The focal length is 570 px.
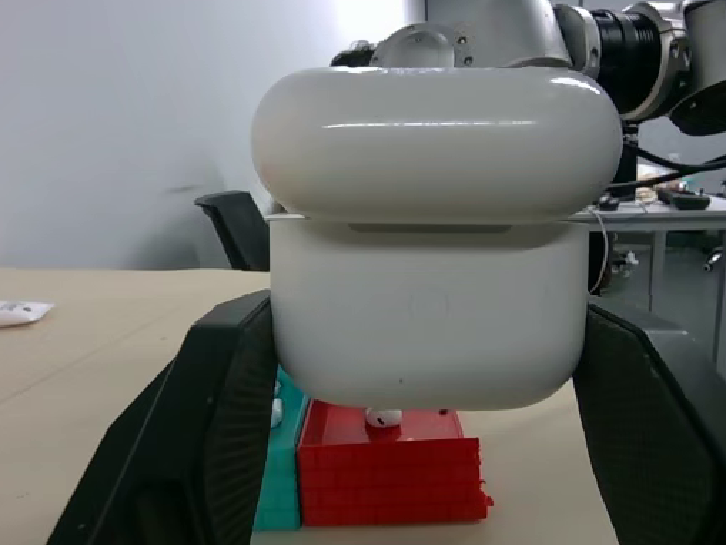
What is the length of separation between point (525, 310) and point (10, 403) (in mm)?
410

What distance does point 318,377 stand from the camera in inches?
3.41

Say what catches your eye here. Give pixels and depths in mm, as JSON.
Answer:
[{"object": "white case", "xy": [427, 260], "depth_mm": 81}]

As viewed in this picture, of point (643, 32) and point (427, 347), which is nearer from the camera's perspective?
point (427, 347)

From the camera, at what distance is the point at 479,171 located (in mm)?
72

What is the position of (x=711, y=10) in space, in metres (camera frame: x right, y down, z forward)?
(0.196, -0.148, 0.306)

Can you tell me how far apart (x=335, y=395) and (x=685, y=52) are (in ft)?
1.079

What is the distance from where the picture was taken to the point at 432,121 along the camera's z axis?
0.072m

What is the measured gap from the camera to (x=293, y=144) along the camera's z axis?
0.247 ft

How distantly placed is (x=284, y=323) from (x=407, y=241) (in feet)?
0.076

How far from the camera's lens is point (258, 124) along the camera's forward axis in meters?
0.080

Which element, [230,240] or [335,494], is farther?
[230,240]

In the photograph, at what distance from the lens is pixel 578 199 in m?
0.075

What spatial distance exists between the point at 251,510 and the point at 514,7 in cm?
29.0

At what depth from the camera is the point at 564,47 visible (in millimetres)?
297

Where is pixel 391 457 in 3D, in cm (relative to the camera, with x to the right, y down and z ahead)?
(1.1, 7.0, 21.1)

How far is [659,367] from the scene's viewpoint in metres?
0.067

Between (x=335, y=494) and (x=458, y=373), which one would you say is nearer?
(x=458, y=373)
